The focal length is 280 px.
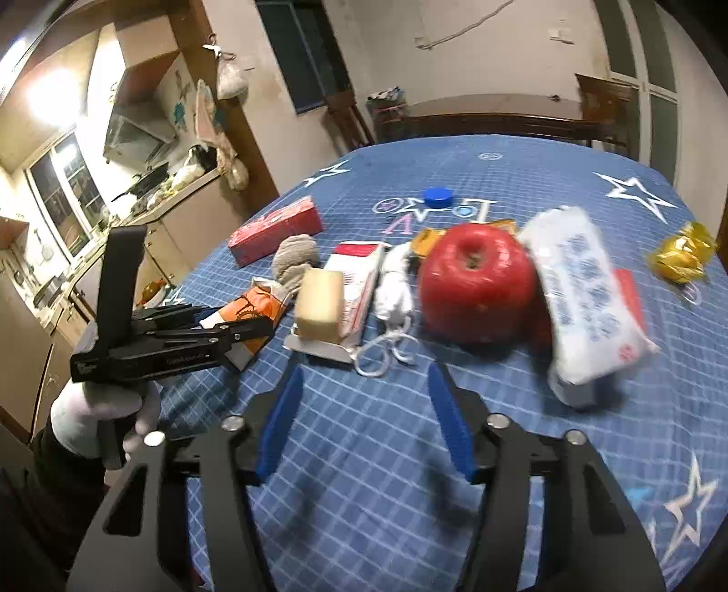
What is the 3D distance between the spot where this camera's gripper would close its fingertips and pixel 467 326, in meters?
0.06

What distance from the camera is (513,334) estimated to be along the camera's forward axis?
0.473ft

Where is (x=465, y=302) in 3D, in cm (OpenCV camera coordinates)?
(5.0, 0.0, 13.6)

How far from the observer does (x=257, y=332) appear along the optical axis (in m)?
0.19

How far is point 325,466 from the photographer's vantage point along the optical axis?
131 millimetres

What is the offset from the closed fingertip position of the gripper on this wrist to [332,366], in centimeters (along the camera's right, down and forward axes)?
(-2.3, 0.5, 4.9)

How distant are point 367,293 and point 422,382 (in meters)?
0.07

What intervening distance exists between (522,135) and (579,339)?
840 mm

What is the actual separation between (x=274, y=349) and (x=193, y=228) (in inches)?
49.56

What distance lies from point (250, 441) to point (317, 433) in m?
0.08

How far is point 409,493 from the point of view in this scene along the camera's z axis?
0.11 m

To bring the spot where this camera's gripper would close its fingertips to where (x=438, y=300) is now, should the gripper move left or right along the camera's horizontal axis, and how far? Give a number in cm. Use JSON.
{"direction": "right", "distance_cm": 3.7}

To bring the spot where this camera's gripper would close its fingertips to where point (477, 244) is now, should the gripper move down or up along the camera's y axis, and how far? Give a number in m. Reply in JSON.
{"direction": "up", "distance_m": 0.068}

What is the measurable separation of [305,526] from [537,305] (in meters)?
0.17

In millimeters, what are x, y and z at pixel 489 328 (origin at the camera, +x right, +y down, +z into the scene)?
(66, 14, 140)

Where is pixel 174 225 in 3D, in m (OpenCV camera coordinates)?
(-0.893, -0.358, 1.040)

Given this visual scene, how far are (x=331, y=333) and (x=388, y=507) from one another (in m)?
0.10

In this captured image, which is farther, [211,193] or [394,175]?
[211,193]

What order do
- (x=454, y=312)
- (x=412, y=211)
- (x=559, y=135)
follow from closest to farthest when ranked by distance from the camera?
(x=454, y=312), (x=412, y=211), (x=559, y=135)

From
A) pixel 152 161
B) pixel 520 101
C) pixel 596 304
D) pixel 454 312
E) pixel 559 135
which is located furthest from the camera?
pixel 152 161

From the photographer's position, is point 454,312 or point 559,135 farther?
point 559,135

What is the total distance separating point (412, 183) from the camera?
35.8 cm

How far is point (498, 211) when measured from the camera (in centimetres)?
25.6

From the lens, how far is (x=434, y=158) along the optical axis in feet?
1.35

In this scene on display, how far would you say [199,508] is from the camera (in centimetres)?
11.7

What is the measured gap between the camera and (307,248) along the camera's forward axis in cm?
24.9

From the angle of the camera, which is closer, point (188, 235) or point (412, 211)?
point (412, 211)
